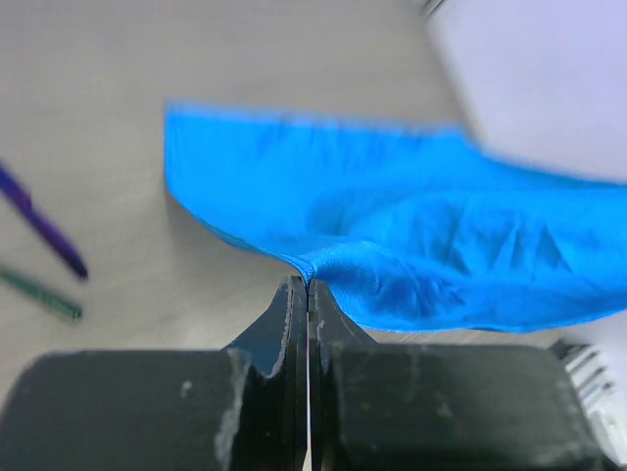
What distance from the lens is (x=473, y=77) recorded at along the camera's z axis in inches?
29.39

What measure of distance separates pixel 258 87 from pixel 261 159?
119 mm

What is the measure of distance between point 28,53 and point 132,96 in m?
0.111

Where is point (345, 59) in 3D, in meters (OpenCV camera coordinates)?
(0.050, -0.288, 0.620)

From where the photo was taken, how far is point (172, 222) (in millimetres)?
447

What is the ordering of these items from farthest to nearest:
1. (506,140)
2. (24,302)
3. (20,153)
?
(506,140), (20,153), (24,302)

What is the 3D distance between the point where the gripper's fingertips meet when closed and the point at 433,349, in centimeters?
11.7

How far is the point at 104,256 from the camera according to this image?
409 millimetres

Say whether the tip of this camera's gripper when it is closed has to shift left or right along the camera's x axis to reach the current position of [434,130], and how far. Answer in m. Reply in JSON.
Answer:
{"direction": "right", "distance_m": 0.212}

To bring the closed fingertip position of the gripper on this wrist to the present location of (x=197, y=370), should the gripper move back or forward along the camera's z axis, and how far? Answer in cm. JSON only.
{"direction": "back", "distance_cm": 11.7}

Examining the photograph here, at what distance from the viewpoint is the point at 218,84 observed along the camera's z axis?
0.514 metres

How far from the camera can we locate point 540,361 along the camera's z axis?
0.033 m

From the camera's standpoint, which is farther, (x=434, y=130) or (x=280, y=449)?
(x=434, y=130)

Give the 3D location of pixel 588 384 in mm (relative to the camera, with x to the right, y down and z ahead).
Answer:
(484, 259, 672)

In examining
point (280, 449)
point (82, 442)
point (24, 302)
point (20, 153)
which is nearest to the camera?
point (82, 442)

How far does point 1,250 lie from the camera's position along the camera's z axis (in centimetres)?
37.2

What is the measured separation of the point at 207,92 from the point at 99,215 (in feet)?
0.687

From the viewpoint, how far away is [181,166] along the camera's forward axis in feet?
1.513

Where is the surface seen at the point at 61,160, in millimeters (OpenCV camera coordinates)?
(-275, -84, 413)

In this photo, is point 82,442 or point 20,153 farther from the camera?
point 20,153

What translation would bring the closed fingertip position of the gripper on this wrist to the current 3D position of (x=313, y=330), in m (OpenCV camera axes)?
(0.003, 0.004, -0.057)

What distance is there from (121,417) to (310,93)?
1.934 feet

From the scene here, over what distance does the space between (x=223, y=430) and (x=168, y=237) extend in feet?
1.448

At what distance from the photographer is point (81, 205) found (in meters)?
0.412

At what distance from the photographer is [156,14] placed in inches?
19.67

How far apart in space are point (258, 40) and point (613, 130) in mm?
554

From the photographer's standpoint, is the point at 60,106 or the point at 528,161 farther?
the point at 528,161
